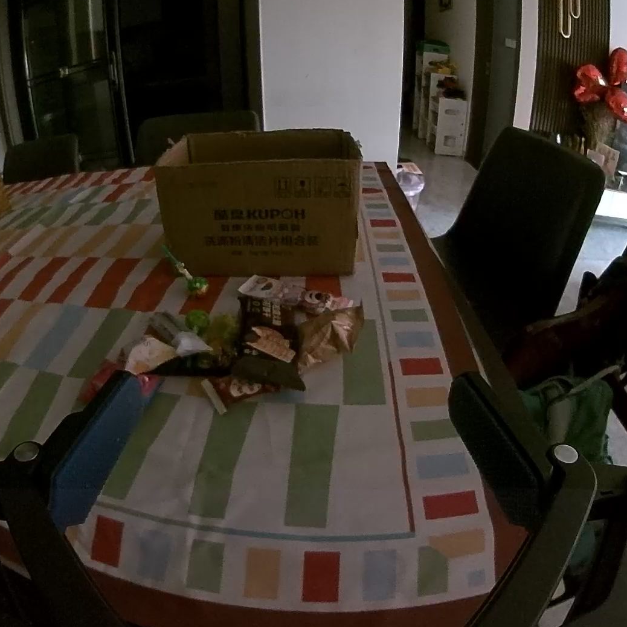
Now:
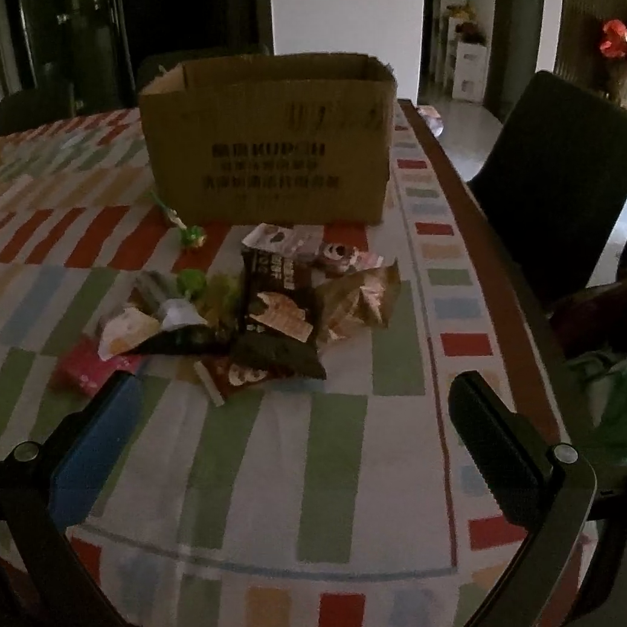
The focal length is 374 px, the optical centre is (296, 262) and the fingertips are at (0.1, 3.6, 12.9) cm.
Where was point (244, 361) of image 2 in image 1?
[242, 377]
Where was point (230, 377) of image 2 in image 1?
[231, 390]
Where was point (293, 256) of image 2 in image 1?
[280, 301]
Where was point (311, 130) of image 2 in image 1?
[294, 198]
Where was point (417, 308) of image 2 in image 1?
[380, 339]
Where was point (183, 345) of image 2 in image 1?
[191, 368]
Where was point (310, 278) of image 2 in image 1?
[293, 318]
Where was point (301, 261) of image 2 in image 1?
[286, 304]
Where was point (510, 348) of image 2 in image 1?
[458, 368]
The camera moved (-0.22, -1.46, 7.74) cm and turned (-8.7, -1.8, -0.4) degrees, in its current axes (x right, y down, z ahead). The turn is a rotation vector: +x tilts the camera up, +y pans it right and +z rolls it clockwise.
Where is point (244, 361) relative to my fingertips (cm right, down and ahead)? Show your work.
In image 1: (242, 377)
Lens distortion: small
Corrected for the turn = (242, 377) rotated by (8.7, 1.8, 0.4) degrees = (255, 317)
Disparity in y = 317 − 361 = -44 px
Pixels from centre = 317 − 262 = 55 px
Depth = (focal length × move down − pixels from centre × move ahead) ÷ disparity = (374 × (-1.46) − 55 × 7.74) ÷ (-44) = (-546.04 − 425.7) ÷ (-44) = -971.74 ÷ (-44) = 22.1 cm
Right of the camera ≈ -3.2 cm
Down from the camera ≈ 6.0 cm
From the fingertips = (right, down, depth) − fingertips = (-3.2, 6.0, 22.1) − (0.1, 3.6, 12.9) = (-3.3, 2.4, 9.2) cm
Between the fingers? no
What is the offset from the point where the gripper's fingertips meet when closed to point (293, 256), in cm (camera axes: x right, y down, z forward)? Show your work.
In image 1: (280, 301)
Lens distortion: small
Corrected for the turn = (280, 301) rotated by (8.7, 1.8, 0.4) degrees = (292, 244)
Disparity in y = 244 − 256 = -12 px
Pixels from centre = 244 − 262 = -18 px
Depth = (focal length × move down − pixels from centre × move ahead) ÷ disparity = (374 × (-1.46) − (-18) × 7.74) ÷ (-12) = (-546.04 − (-139.32)) ÷ (-12) = -406.72 ÷ (-12) = 33.9 cm
Right of the camera = (x − centre x) × depth ÷ focal length = (293 − 296) × 33.9 ÷ 374 = -0.3 cm
Down from the camera = (y − centre y) × depth ÷ focal length = (256 − 262) × 33.9 ÷ 374 = -0.5 cm
From the fingertips = (right, down, depth) − fingertips = (-0.3, -0.5, 33.9) − (0.1, 3.6, 12.9) = (-0.4, -4.1, 21.0) cm
Between the fingers? no
